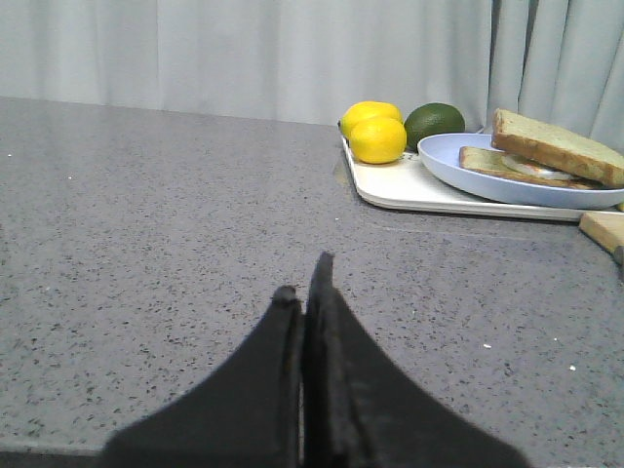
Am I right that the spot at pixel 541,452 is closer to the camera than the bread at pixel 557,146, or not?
yes

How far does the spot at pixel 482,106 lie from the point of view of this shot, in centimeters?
77.2 centimeters

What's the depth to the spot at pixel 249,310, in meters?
0.279 meters

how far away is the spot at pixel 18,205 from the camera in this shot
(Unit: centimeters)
38.9 centimeters

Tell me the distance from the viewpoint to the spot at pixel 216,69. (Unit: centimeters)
74.3 centimeters

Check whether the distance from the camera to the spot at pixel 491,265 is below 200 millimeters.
no

